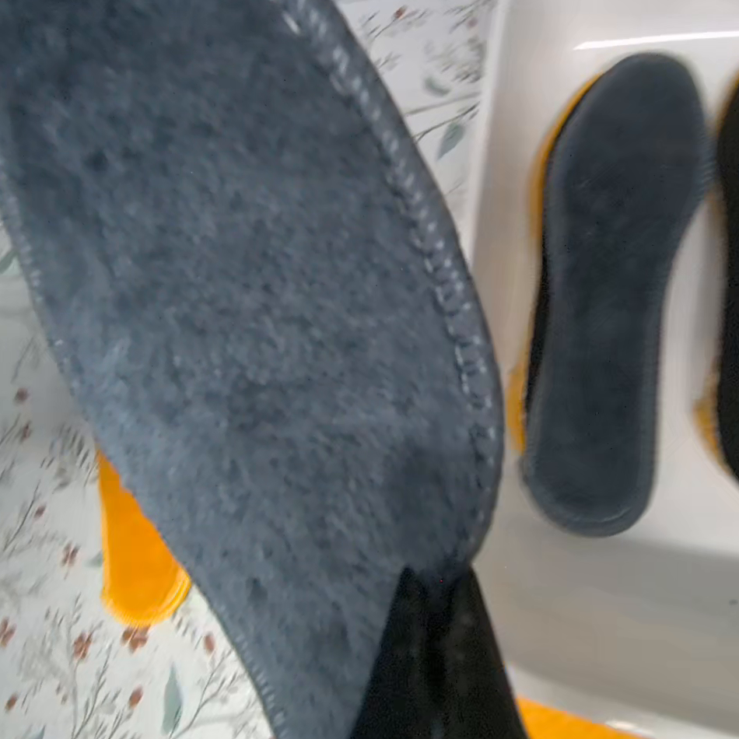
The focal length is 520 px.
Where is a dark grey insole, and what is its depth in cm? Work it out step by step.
Position in the image: (631, 152)
Opposite edges: (561, 525), (650, 54)
Size in the image = sqrt((650 - 561)^2 + (525 - 54)^2) = 479 px
Actual size: about 25.8 cm
Depth = focal length * actual size / size in the image = 520 * 25.8 / 479 = 28.0 cm
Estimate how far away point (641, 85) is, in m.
0.31
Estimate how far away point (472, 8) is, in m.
0.39
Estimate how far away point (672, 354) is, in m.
0.28
